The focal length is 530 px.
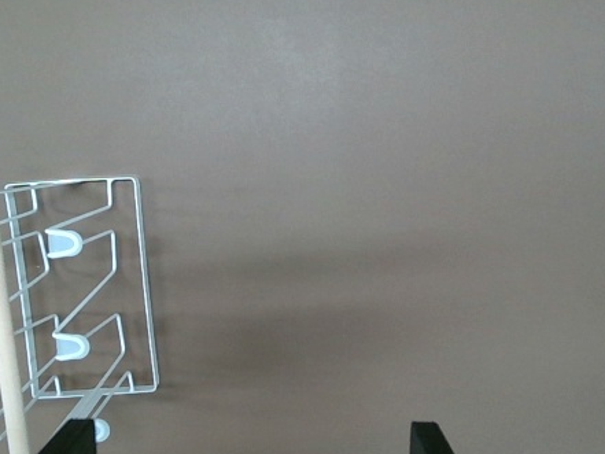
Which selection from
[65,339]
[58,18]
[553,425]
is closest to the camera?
[65,339]

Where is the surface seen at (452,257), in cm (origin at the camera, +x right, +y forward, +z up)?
(15.3, 54.9, -3.1)

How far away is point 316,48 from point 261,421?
39.1 cm

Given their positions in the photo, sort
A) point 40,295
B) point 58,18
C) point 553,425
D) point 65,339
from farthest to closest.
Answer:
1. point 553,425
2. point 40,295
3. point 58,18
4. point 65,339

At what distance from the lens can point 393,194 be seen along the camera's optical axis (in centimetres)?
53.6

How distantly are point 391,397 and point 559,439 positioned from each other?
0.20 metres

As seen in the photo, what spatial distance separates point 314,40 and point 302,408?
0.38 m

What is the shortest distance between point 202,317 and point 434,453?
444mm

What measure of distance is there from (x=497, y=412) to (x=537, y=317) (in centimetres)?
11.3

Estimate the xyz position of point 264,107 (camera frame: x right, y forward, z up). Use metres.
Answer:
(-0.038, 0.517, 0.116)

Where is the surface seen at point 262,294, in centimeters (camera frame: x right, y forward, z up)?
(-4.1, 54.8, -6.9)

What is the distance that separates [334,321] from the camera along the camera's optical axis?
0.56 meters

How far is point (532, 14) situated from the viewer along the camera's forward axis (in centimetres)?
51.2

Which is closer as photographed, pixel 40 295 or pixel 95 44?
pixel 95 44

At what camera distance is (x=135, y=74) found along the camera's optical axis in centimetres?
50.7

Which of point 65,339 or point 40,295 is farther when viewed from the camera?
point 40,295

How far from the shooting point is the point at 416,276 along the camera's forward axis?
0.55 metres

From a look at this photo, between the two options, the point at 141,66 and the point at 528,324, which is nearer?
the point at 141,66

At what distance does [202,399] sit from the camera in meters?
0.56

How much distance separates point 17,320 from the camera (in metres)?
0.54

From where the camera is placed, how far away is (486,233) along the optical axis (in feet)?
1.79

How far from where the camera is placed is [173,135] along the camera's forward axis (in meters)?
0.52

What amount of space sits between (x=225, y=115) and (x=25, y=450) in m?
0.33
